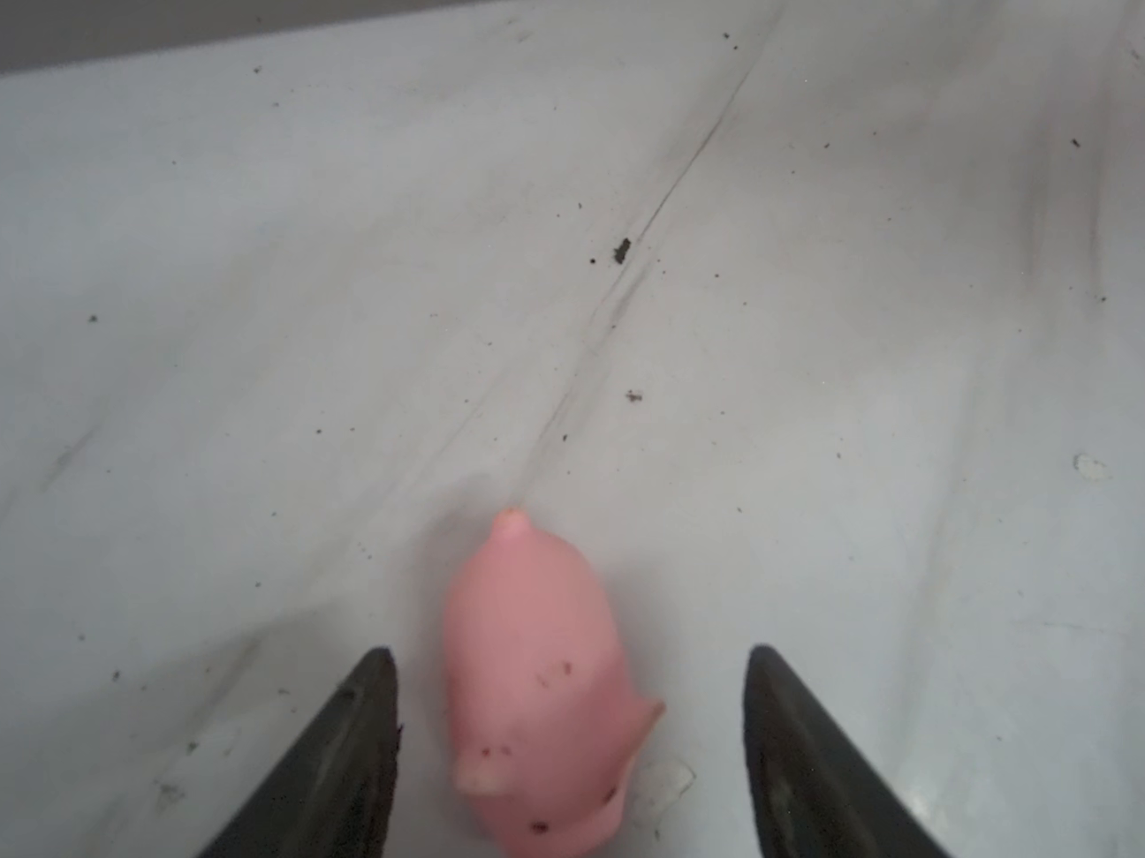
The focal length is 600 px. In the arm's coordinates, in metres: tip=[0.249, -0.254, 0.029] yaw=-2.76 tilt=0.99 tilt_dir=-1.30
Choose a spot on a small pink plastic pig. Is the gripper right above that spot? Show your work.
Small pink plastic pig: at (554, 718)
Spot straight below the gripper: (567, 689)
Error right in the image ≈ -0.001 m
Error up in the image ≈ -0.004 m
Image right, in the arm's axes = (cos(yaw), sin(yaw)) = (cos(-2.76), sin(-2.76)) = (-0.928, -0.372)
Image up, in the arm's axes = (-sin(yaw), cos(yaw)) = (0.372, -0.928)
Move = error right × image right + error up × image up = -0.001 × (-0.928, -0.372) + (-0.004) × (0.372, -0.928) = (-0.001, 0.004) m
Goal = tip + move = (0.249, -0.254) + (-0.001, 0.004) = (0.248, -0.250) m
Distance to move = √((-0.001)² + 0.004²) = 0.004 m
Lined up (within 0.02 m)? 0.004 < 0.02, so yes
